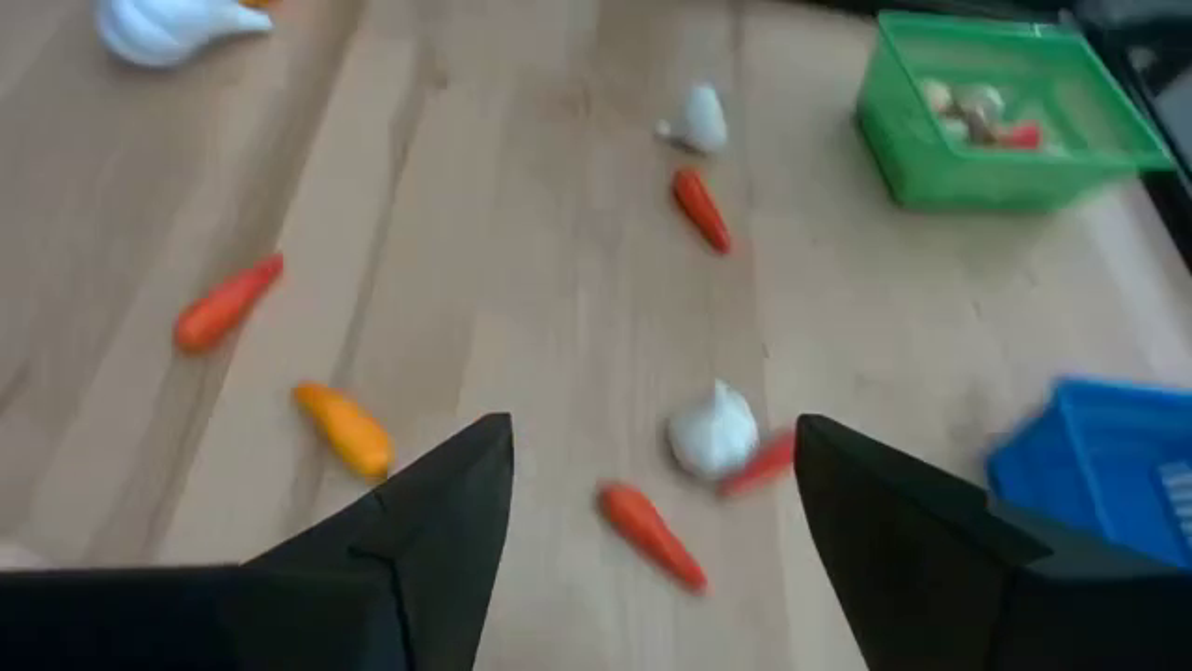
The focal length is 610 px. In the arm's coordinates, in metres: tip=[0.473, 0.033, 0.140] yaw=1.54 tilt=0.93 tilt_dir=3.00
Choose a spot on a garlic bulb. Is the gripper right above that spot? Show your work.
Garlic bulb: at (712, 427)
Spot straight below the gripper: (566, 586)
Offset right in the picture ≈ 0.054 m
Offset up in the picture ≈ 0.057 m
Picture right, in the arm's axes = (cos(yaw), sin(yaw)) = (cos(1.54), sin(1.54)) = (0.031, 1.000)
Picture up, in the arm's axes = (-sin(yaw), cos(yaw)) = (-1.000, 0.031)
Move = offset right × picture right + offset up × picture up = 0.054 × (0.031, 1.000) + 0.057 × (-1.000, 0.031) = (-0.055, 0.056) m
New position = tip + move = (0.473, 0.033) + (-0.055, 0.056) = (0.418, 0.089) m
Distance to move = √((-0.055)² + 0.056²) = 0.078 m
Lined up (within 0.02 m)? 0.078 ≥ 0.02, so no
